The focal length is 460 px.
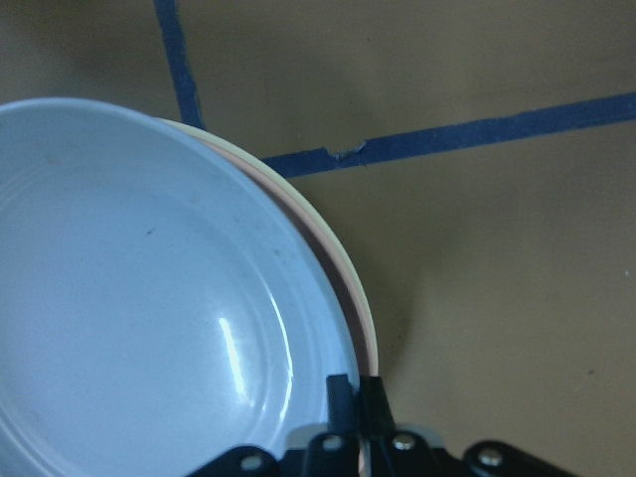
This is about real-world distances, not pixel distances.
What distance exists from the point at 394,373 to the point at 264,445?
0.225 ft

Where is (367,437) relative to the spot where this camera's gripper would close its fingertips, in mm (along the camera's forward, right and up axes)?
(-30, 1, 3)

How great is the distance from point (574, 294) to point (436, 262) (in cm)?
5.8

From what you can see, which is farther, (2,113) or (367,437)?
(2,113)

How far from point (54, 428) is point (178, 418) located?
64 mm

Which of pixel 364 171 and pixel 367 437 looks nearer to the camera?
pixel 367 437

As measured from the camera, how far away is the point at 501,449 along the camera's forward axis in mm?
107

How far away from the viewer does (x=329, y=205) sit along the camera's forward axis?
0.195 meters

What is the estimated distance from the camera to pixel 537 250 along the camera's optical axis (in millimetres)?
188

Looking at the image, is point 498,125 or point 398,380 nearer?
point 498,125

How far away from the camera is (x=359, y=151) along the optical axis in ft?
0.615

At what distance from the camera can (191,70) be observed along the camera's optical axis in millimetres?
190

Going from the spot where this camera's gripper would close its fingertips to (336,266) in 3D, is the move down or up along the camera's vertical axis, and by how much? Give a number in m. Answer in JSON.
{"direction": "up", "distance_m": 0.046}

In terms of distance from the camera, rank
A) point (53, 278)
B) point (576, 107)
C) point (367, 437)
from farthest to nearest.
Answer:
point (53, 278)
point (576, 107)
point (367, 437)

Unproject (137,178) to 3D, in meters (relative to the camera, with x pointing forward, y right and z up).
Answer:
(0.188, -0.076, 0.023)

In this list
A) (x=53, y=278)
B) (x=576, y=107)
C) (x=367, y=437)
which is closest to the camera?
(x=367, y=437)

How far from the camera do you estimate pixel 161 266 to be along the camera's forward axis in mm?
205

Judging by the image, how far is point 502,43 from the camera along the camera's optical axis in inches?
6.68

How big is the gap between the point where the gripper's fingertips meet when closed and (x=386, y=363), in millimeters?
54

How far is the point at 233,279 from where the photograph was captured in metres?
0.204

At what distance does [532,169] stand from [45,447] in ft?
0.847

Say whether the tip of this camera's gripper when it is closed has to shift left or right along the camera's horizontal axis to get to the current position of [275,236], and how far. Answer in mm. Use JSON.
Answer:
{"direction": "left", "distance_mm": 30}

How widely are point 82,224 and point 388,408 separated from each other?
151 millimetres

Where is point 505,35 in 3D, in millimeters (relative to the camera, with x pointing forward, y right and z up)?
(169, 67, 74)

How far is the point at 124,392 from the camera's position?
8.71 inches

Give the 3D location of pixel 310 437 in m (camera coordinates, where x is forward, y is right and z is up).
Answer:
(0.127, -0.004, -0.056)

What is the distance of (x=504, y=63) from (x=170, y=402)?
0.681ft
